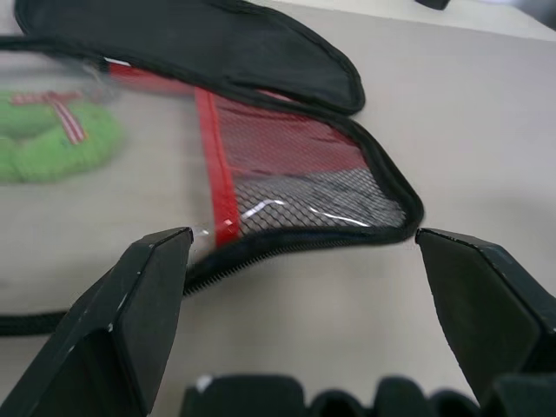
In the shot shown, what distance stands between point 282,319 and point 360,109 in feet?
0.642

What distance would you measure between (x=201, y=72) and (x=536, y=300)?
0.767 ft

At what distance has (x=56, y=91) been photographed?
201 millimetres

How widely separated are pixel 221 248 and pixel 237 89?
0.430 feet

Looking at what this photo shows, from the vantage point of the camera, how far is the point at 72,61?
0.223 meters

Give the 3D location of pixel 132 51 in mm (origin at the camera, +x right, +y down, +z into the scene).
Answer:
(-95, -104, 224)

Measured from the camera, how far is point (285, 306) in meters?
0.140

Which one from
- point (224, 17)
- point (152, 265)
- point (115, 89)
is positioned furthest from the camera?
point (224, 17)

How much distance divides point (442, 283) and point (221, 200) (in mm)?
105

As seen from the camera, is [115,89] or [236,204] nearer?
[236,204]

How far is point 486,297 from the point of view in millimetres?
71

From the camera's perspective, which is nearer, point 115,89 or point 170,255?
point 170,255

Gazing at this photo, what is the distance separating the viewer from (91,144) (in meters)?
0.179

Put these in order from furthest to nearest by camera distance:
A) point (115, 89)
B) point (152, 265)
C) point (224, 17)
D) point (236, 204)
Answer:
1. point (224, 17)
2. point (115, 89)
3. point (236, 204)
4. point (152, 265)

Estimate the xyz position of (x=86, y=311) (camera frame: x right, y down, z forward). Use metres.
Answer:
(-0.034, 0.018, 0.061)

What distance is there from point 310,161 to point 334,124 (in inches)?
2.02

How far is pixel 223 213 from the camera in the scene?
16.0 centimetres

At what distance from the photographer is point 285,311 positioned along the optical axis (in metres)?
0.138

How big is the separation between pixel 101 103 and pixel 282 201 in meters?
0.125

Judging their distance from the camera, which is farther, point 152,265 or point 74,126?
point 74,126

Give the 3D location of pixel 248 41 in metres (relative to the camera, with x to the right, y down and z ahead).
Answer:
(-0.024, -0.145, 0.294)

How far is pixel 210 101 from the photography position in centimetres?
22.4

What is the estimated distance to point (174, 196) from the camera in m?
0.171
